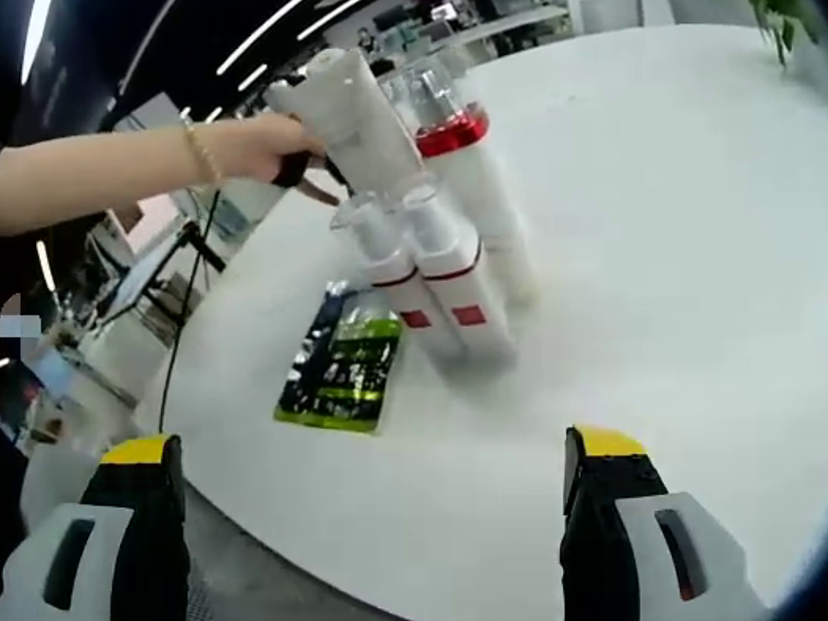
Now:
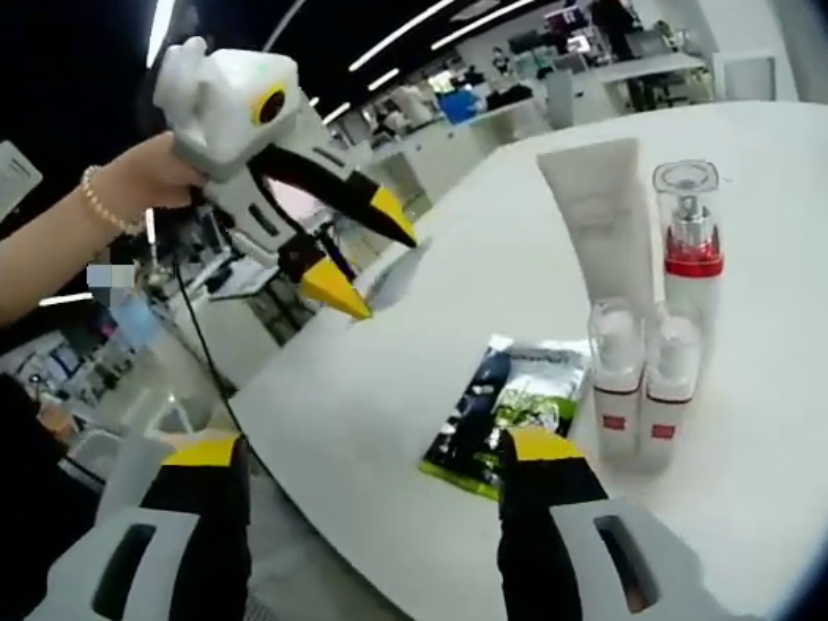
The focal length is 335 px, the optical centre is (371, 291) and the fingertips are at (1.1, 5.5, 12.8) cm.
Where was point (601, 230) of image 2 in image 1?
[351, 141]
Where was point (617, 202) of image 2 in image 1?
[356, 110]
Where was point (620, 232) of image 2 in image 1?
[367, 136]
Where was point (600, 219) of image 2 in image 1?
[346, 132]
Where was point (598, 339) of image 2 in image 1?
[350, 232]
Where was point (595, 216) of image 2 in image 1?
[341, 131]
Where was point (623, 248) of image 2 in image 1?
[376, 150]
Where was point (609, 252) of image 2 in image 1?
[363, 158]
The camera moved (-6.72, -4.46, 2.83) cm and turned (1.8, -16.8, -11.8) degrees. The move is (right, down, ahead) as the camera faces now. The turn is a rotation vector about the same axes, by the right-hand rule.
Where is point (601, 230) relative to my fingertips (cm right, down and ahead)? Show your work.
Same point in image 1: (351, 141)
Lens distortion: too large to triangulate
Depth by eye ≈ 15.0 cm
Right of the camera ≈ 12.6 cm
Down from the camera ≈ -3.3 cm
From the fingertips = (right, down, depth) − fingertips = (12.6, -3.3, 15.0) − (1.1, 5.5, 12.8) = (11.5, -8.8, 2.2) cm
Between the fingers? no
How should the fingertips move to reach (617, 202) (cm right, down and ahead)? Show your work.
Same point in image 1: (356, 110)
Lens distortion: too large to triangulate
Depth by eye ≈ 13.5 cm
Right of the camera ≈ 12.8 cm
Down from the camera ≈ -4.6 cm
From the fingertips = (right, down, depth) − fingertips = (12.8, -4.6, 13.5) − (1.1, 5.5, 12.8) = (11.7, -10.1, 0.7) cm
Between the fingers? no
